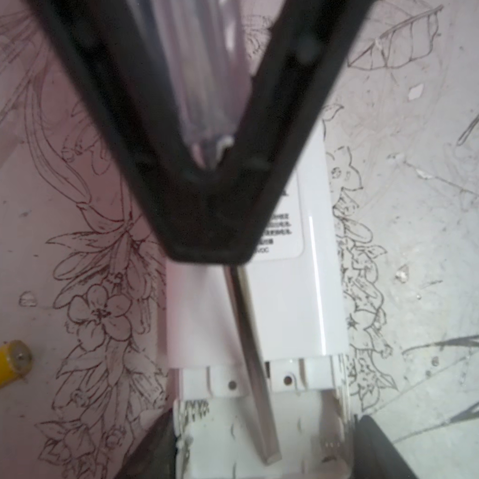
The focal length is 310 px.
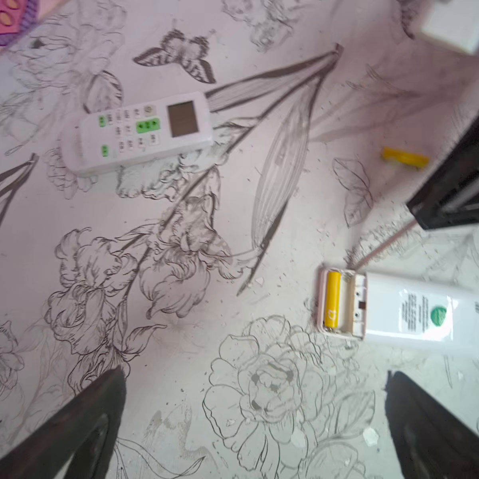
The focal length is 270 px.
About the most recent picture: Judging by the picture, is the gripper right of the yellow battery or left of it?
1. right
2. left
2
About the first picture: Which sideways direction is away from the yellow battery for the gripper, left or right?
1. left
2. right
2
